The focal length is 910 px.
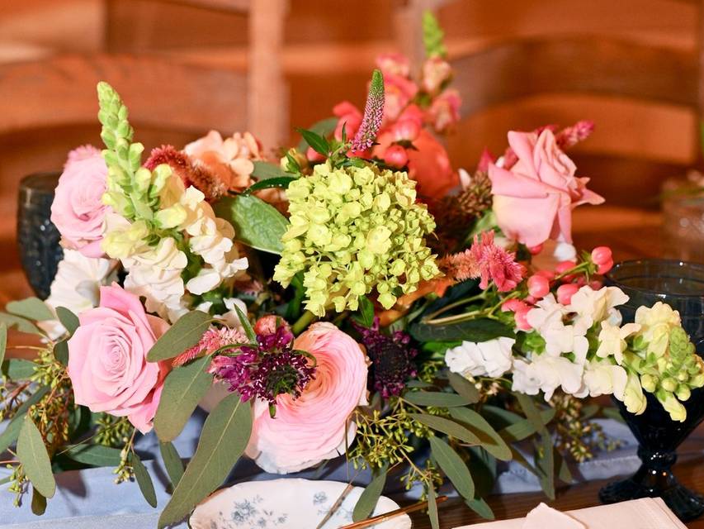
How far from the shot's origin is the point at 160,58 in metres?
1.46

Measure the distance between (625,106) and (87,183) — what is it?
10.4ft

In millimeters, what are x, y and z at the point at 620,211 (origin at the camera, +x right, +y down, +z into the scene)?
(984, -195, 3332)

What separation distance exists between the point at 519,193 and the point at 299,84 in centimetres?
251

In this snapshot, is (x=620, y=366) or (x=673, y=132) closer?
(x=620, y=366)

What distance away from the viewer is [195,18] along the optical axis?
302 centimetres

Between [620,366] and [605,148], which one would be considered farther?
[605,148]

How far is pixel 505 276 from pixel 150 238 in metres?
0.24

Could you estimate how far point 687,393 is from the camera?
23.4 inches

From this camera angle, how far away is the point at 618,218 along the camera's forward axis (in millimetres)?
3297

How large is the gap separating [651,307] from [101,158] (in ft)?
1.31

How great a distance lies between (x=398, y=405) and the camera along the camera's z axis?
0.67 m

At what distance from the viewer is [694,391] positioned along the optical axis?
0.65 m

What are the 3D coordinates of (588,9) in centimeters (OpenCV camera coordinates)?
(87, -94, 334)

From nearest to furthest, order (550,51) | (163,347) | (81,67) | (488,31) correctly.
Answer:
(163,347), (81,67), (550,51), (488,31)

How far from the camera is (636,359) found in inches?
24.1

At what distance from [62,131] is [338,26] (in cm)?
98

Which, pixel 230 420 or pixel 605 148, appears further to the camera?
pixel 605 148

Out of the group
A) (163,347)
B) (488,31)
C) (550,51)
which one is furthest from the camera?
(488,31)

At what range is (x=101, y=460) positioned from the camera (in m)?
0.69

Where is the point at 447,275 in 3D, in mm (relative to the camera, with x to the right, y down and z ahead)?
(70, 8, 661)

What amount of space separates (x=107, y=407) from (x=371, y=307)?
0.19m

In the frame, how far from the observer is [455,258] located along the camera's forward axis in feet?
2.13
